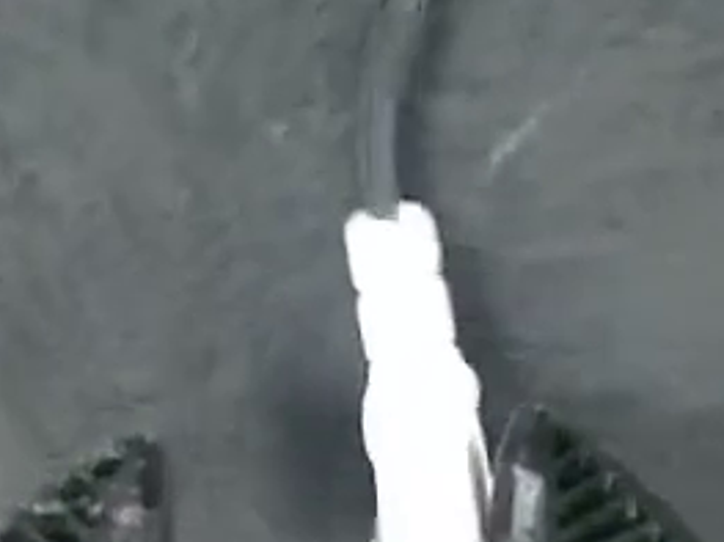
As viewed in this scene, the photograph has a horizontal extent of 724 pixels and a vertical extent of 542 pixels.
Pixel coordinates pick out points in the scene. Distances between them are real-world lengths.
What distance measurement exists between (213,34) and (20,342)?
40mm

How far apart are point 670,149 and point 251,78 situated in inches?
1.55

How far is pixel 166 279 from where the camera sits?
12.6cm

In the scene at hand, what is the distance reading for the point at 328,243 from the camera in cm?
12.3

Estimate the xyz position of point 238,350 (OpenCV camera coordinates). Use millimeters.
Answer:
(-13, 8, 129)

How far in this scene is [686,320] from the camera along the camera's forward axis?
127 millimetres

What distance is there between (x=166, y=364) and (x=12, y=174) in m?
0.026

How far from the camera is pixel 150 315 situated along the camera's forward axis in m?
0.128

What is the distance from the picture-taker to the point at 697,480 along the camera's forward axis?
0.135 metres

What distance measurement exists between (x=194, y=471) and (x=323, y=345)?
2.2 cm

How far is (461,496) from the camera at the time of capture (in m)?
0.122

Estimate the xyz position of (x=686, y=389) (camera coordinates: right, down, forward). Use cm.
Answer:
(3.3, 1.2, 13.0)

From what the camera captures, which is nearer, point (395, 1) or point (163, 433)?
point (395, 1)

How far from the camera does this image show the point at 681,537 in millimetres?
108

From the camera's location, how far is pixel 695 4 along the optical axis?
0.112m

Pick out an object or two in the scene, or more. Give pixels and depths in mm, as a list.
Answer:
- white plug (406, 405): 121 mm

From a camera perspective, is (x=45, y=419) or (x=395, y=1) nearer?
(x=395, y=1)
